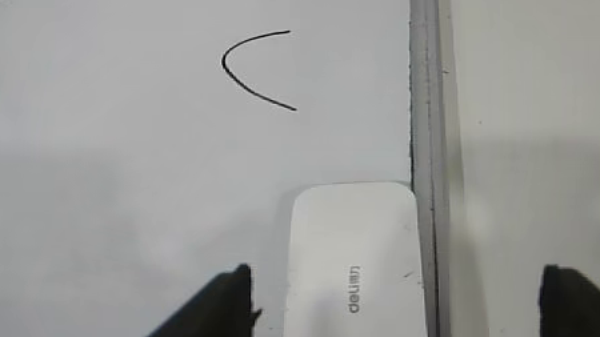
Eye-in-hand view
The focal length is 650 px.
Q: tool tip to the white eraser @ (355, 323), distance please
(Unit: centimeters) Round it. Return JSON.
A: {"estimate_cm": 16}
